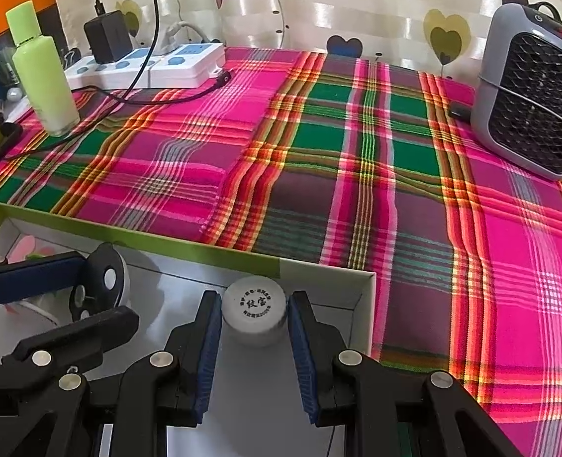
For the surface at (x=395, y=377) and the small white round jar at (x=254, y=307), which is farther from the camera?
the small white round jar at (x=254, y=307)
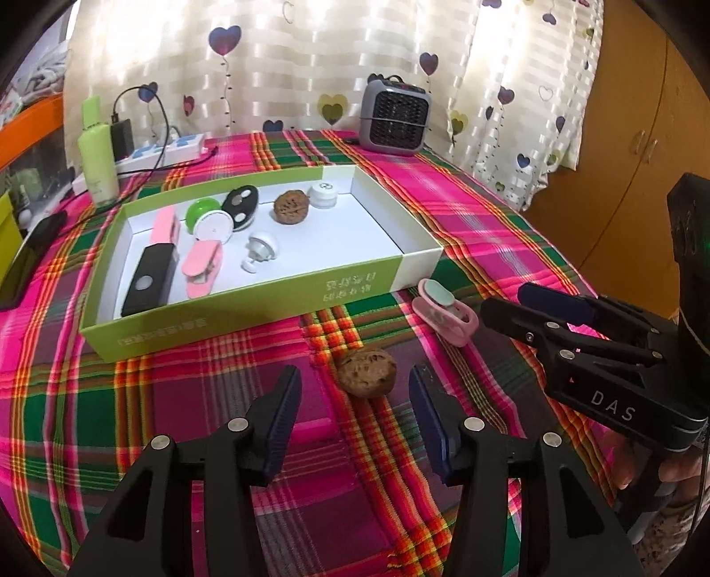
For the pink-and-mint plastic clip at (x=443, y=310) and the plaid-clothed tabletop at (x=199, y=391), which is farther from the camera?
the pink-and-mint plastic clip
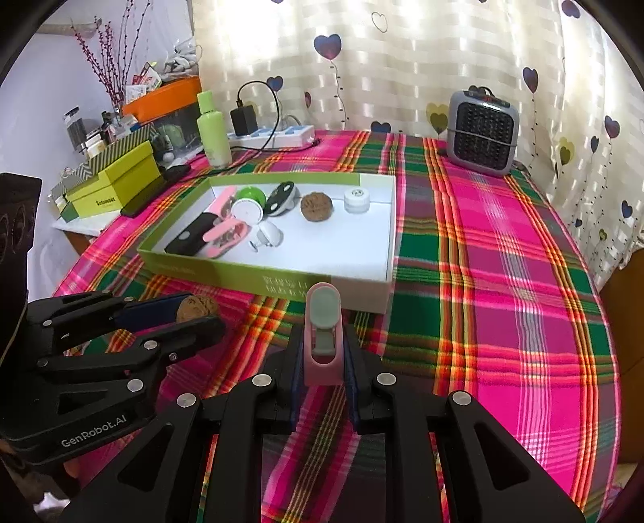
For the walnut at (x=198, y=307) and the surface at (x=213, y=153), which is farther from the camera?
the surface at (x=213, y=153)
